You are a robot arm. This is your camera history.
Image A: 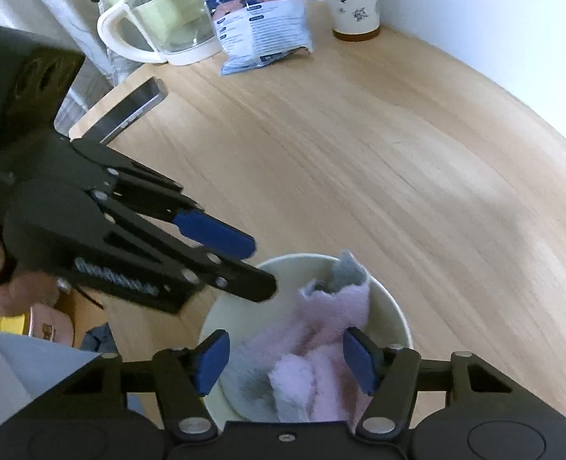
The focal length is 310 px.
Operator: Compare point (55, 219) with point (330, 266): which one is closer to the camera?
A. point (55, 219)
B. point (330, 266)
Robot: A
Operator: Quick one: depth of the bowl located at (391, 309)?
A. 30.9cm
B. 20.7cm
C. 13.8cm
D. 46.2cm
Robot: C
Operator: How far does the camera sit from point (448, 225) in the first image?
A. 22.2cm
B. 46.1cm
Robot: A
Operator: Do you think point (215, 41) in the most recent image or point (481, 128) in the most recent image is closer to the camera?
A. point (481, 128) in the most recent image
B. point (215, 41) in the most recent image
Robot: A
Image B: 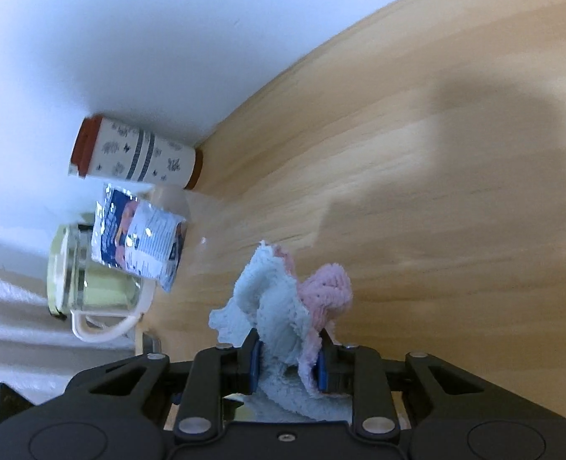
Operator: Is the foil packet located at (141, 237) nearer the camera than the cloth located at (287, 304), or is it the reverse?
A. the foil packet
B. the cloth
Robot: B
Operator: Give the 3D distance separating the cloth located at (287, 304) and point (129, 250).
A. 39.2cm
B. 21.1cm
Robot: A
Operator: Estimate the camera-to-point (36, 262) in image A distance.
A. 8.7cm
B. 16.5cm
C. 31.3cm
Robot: A
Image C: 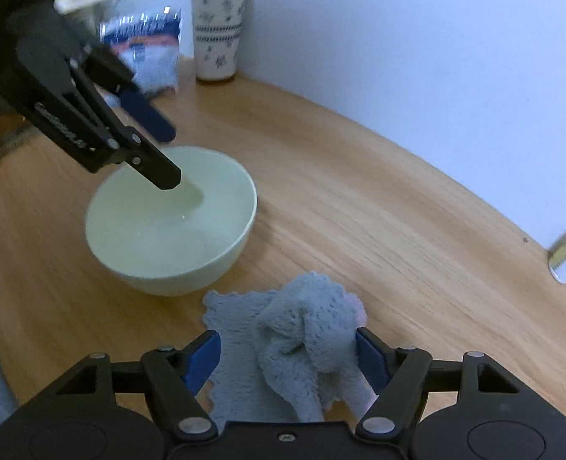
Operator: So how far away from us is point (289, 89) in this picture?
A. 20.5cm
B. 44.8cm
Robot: B
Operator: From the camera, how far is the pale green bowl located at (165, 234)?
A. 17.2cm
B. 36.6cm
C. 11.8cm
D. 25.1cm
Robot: D
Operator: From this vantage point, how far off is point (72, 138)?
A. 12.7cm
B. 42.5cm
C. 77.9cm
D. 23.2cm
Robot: A
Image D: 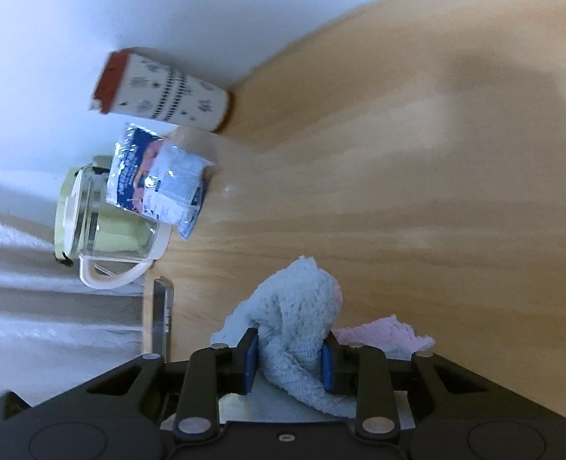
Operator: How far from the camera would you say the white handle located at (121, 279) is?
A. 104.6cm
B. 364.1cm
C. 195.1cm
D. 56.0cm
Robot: D
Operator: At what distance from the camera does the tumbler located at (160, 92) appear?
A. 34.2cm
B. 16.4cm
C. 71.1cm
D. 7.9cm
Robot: A
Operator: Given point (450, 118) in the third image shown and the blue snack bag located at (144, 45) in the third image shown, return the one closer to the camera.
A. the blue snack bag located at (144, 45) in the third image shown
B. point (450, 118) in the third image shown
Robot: B
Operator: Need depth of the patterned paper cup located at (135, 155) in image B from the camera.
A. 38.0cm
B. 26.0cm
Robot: A
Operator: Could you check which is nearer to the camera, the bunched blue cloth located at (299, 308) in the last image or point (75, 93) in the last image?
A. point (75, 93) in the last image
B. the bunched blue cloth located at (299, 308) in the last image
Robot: B
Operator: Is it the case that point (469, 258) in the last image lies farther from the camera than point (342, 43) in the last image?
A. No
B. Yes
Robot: A
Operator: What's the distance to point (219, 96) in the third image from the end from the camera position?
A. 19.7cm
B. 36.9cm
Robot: B
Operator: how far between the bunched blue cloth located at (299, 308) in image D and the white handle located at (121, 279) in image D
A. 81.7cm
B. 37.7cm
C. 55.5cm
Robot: C
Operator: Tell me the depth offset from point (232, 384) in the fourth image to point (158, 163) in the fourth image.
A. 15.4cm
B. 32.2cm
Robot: B
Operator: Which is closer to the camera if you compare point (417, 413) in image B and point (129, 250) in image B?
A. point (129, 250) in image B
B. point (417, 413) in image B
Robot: B
